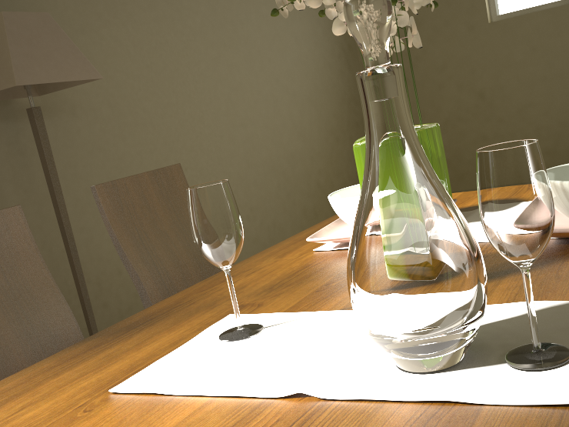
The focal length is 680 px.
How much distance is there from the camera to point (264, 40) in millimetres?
5608

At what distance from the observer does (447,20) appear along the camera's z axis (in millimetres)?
6404

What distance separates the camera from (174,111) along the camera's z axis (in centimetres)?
465

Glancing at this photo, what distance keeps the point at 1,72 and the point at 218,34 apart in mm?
2272

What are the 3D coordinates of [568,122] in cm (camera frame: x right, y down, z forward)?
(256, -82, 603)

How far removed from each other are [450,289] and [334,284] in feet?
1.75

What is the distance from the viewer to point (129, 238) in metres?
1.83

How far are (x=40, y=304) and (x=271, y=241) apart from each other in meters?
3.90

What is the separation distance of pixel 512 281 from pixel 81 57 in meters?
2.85

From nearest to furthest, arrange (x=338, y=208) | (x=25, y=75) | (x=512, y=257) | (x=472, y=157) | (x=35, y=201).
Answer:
1. (x=512, y=257)
2. (x=338, y=208)
3. (x=25, y=75)
4. (x=35, y=201)
5. (x=472, y=157)

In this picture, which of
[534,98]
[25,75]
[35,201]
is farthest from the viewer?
[534,98]

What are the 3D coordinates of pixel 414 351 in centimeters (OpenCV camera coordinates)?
(14, 15, 72)

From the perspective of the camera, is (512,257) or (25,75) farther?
(25,75)

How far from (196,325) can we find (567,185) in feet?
2.17

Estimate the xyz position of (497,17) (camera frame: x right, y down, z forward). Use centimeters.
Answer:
(197, -182, 624)

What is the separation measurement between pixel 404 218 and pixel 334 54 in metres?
6.06

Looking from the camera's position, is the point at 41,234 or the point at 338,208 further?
the point at 41,234

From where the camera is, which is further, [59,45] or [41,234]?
[41,234]

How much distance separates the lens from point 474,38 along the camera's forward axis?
248 inches

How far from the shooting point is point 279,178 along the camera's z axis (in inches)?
221

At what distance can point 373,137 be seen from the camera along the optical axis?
0.73m

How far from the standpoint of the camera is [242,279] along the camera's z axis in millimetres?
1402

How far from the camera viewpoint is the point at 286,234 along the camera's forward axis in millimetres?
5614
